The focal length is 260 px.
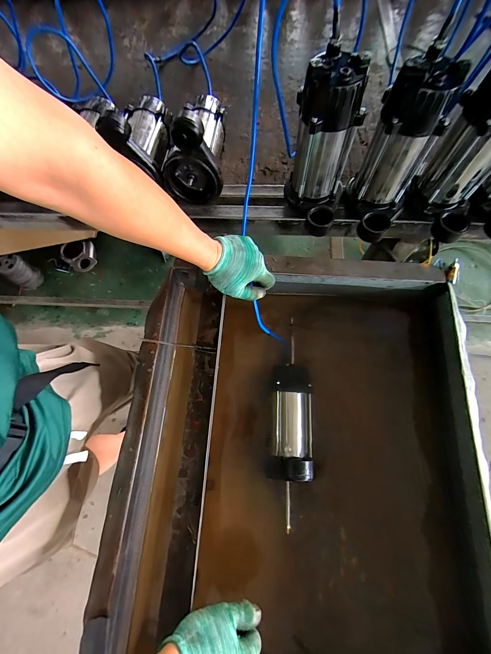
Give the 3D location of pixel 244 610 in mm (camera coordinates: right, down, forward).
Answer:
(-1, 377, 350)

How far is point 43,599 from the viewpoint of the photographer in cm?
100.4

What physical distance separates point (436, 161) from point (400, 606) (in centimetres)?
82.5

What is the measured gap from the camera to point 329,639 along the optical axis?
47.7 cm

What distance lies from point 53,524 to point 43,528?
20 millimetres

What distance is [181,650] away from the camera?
0.970ft

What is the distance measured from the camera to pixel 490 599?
1.235 feet

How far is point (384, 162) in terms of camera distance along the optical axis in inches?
18.70

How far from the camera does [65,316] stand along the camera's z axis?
1.36 m

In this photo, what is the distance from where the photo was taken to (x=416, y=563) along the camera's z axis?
0.48 m

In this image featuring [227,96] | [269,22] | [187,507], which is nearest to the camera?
[187,507]

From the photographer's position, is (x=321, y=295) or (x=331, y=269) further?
(x=321, y=295)

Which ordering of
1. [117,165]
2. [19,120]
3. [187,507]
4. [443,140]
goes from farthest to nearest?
[443,140] > [187,507] > [117,165] > [19,120]

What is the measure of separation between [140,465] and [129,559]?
14.1 centimetres

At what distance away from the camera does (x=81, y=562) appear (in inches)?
40.47

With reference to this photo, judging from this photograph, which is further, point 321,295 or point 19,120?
point 321,295

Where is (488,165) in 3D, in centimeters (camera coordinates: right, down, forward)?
(42.2, -28.0, 45.8)

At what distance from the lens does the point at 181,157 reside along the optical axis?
50.6 cm

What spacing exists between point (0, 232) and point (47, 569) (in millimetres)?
1453

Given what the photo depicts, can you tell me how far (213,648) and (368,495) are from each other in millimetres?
351

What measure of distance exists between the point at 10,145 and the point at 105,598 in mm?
551

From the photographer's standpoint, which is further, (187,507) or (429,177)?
(429,177)

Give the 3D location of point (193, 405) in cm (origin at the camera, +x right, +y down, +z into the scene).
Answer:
(-9.1, 13.7, 46.0)
